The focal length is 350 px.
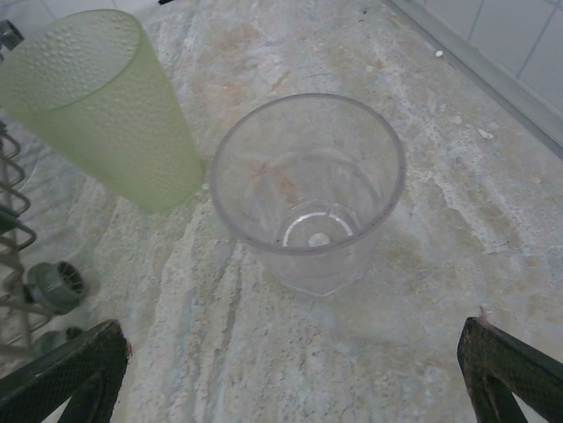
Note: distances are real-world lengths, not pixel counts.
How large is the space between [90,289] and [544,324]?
27.7 centimetres

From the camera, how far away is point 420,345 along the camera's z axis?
0.611 ft

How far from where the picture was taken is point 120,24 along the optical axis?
0.188 meters

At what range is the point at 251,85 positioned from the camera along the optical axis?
0.309 metres

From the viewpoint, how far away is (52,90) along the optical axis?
19.3 cm

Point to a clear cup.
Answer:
(308, 195)

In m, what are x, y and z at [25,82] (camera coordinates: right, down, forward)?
(-0.135, -0.068, 0.178)

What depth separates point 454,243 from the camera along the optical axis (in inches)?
8.30

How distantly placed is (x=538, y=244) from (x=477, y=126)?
95 mm

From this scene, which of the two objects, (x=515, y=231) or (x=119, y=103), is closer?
(x=119, y=103)

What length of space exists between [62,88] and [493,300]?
0.276 metres

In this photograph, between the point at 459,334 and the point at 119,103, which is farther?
the point at 459,334

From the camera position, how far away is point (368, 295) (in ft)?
0.667

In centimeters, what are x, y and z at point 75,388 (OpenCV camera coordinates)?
(-4.6, 3.8, 7.4)

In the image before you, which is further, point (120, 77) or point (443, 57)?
point (443, 57)

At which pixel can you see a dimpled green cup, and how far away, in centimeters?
(106,115), 16.4 centimeters

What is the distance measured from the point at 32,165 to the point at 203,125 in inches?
6.23

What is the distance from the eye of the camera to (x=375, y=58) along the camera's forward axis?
30.1cm

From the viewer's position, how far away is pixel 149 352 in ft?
0.679
